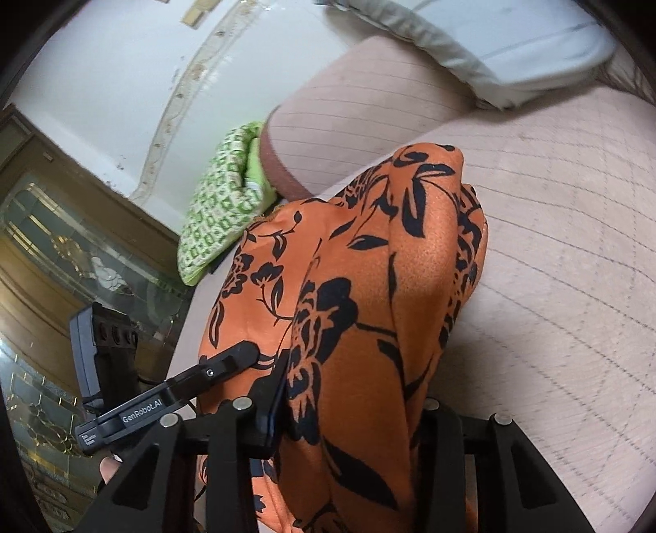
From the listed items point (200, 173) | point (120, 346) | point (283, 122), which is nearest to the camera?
point (120, 346)

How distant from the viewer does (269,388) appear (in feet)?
0.286

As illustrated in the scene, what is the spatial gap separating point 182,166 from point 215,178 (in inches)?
17.89

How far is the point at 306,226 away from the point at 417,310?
14.6 cm

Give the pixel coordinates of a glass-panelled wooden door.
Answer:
(62,267)

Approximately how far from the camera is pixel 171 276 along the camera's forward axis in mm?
1067

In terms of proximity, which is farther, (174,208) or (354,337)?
(174,208)

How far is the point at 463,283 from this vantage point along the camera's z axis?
0.088 m

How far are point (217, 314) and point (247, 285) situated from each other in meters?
0.034

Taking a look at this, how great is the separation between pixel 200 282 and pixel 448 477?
2.997ft

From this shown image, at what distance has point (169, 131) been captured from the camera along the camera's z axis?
0.689 m

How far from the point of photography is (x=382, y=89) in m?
0.328

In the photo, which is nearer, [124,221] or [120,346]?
[120,346]

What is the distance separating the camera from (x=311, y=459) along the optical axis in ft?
0.219

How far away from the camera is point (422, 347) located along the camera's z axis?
6.6 centimetres

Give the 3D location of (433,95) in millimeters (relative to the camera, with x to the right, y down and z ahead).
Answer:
(178, -315, 298)

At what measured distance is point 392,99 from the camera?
0.333m

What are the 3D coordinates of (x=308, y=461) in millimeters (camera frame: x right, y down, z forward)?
(-6, 58, 67)
